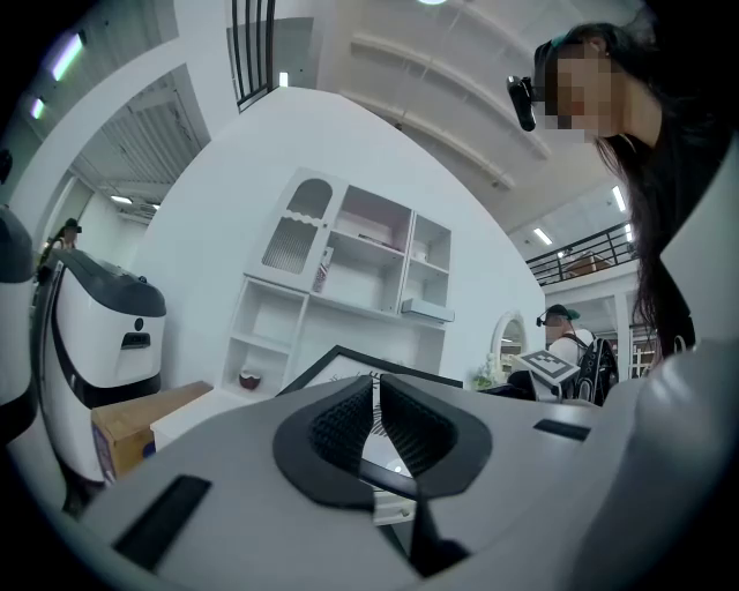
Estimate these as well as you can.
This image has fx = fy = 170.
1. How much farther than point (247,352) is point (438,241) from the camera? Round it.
Approximately 0.33 metres.
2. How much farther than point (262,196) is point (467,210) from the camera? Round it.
Approximately 0.55 metres.
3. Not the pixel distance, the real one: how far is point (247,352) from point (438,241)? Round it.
Approximately 1.35 metres.
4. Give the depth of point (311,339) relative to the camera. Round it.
Approximately 0.91 metres.
